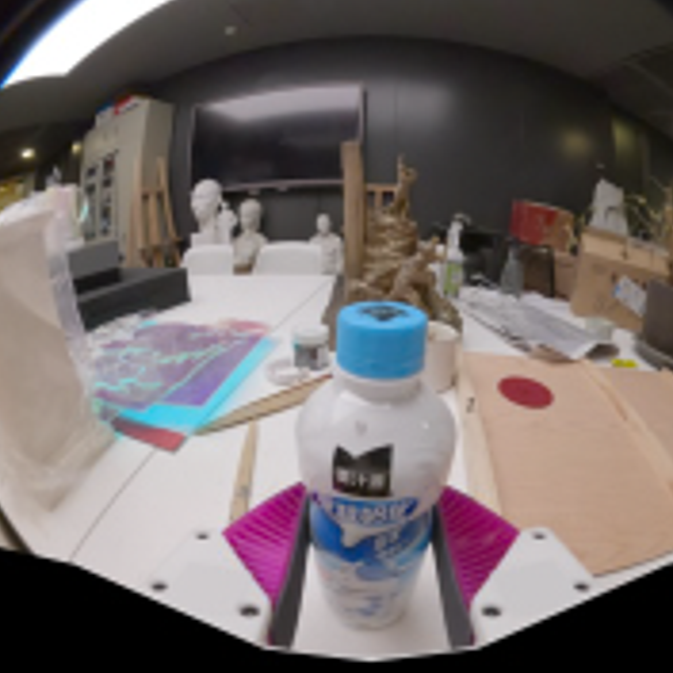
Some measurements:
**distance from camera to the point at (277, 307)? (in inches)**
Roughly 33.7 in from the viewpoint.

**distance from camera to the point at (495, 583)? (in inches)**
Maybe 2.4 in.

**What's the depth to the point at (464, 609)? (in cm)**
Maybe 5.6 cm.

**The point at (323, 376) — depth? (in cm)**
The point at (323, 376) sits about 48.8 cm away.

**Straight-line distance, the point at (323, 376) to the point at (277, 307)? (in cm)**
The distance is about 41.3 cm.

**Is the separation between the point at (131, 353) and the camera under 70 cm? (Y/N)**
Y.

